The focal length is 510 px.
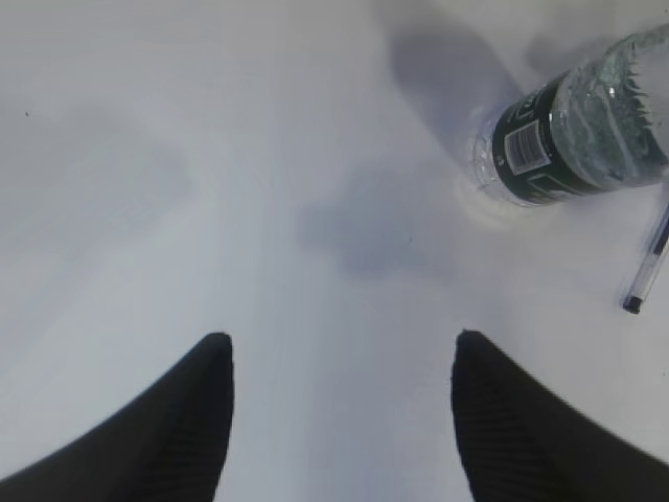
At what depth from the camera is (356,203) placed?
281 millimetres

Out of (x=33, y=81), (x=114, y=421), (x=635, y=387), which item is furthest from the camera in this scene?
(x=635, y=387)

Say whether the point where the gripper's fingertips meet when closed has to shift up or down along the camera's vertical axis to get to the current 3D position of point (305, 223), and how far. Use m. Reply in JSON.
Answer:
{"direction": "up", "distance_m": 0.038}

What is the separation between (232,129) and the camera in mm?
269

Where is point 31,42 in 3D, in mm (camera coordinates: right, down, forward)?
(-147, -93, 251)

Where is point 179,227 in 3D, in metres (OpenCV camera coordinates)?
(-0.079, -0.003, 0.261)

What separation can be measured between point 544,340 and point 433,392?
0.073 metres

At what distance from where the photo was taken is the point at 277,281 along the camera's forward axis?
270 mm

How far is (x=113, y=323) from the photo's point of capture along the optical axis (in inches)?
9.96

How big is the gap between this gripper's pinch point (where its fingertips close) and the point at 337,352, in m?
0.157

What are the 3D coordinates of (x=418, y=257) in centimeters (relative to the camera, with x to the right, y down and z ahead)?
(4.7, 1.3, 28.7)

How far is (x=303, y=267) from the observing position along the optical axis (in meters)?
0.273

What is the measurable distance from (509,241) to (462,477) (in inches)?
5.29

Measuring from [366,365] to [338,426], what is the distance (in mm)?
35

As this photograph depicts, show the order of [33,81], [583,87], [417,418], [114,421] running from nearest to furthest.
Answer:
[114,421], [583,87], [33,81], [417,418]

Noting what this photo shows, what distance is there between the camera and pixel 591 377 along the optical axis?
30.5 cm

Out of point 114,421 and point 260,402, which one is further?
point 260,402

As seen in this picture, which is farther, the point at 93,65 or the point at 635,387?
the point at 635,387

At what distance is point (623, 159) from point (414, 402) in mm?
162

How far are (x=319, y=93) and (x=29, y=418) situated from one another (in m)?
0.215

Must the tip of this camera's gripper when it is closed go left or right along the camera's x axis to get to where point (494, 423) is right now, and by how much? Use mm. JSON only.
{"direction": "right", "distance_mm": 27}

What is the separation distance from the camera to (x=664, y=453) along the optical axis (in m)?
0.313

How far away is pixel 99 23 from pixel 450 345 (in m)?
0.248

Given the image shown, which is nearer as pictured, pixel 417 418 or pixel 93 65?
pixel 93 65

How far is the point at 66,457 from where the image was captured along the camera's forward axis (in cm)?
7.1

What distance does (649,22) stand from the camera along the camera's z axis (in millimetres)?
324

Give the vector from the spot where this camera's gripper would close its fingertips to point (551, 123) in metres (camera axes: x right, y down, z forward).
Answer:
(0.089, -0.078, 0.097)
